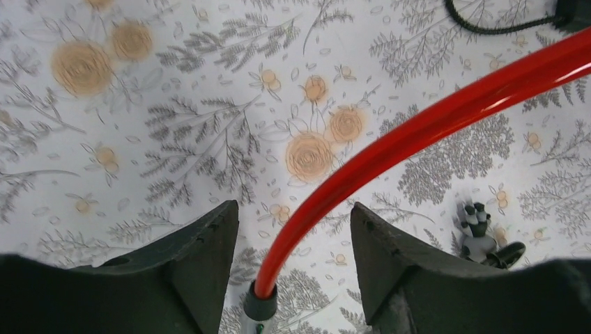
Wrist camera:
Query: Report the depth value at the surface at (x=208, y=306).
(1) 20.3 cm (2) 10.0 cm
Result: 2
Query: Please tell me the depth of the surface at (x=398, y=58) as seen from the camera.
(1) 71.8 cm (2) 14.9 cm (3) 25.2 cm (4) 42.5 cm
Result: 3
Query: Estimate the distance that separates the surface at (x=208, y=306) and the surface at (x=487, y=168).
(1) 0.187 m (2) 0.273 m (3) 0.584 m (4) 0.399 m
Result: 2
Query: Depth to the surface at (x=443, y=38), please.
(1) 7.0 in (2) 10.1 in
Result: 2
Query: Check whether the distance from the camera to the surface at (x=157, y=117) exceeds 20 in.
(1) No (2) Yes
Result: 1
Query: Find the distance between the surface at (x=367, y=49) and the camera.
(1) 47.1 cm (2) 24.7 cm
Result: 2
